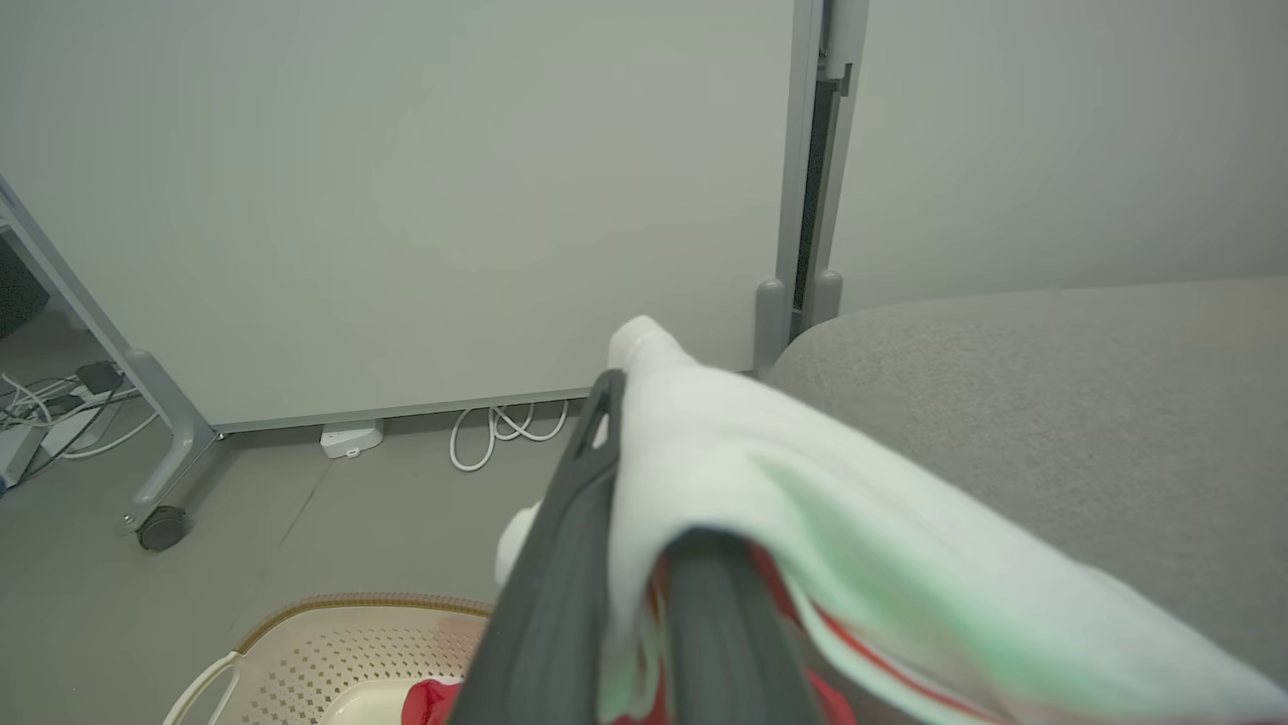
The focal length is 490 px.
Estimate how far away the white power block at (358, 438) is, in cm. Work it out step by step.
True size: about 9.6 cm
Opposite edges: (321, 442), (381, 436)
Apparent size = sqrt((381 - 321)^2 + (442 - 436)^2) = 60 px
Depth = focal length * true size / apparent size = 490 * 9.6 / 60 = 78.4 cm
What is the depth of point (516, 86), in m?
0.525
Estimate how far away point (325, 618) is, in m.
0.464
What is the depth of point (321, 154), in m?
0.557
